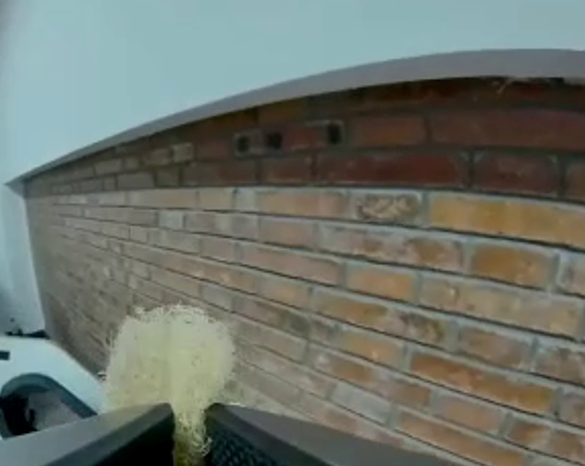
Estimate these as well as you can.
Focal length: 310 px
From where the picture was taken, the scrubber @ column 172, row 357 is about 100 millimetres away.
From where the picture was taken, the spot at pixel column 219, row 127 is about 653 millimetres away.
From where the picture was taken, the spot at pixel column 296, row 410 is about 633 millimetres away.
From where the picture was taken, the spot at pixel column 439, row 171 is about 451 millimetres away.
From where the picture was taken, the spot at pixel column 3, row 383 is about 106 millimetres away.
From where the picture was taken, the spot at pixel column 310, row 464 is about 63 millimetres away.
